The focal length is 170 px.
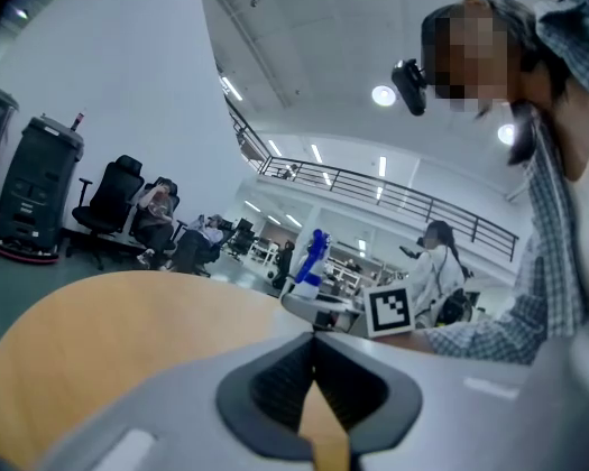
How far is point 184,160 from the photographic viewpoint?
217.5 centimetres

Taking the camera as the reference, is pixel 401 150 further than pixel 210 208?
Yes

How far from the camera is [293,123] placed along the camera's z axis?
6.384 metres

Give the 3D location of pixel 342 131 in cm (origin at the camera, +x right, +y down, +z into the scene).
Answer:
(173.2, -386.2, 563.3)

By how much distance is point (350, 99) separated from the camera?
516.3 cm

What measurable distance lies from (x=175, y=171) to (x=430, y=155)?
6.899 m

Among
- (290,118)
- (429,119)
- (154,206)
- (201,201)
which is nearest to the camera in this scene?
(154,206)

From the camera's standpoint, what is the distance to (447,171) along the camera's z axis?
15.170 ft

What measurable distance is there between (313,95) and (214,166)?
542.2cm

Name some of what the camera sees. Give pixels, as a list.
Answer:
- bottle [316,251]

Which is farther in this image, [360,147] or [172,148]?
[360,147]

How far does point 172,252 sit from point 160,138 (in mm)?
1493

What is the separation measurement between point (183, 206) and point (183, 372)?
9.715 ft

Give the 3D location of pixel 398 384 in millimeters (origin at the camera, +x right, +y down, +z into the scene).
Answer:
(51, 73, 57)

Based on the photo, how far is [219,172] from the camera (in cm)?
289.2

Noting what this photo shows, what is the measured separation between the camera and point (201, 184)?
262.1cm

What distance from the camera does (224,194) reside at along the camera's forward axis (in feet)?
10.690

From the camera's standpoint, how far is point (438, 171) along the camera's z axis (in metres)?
4.761
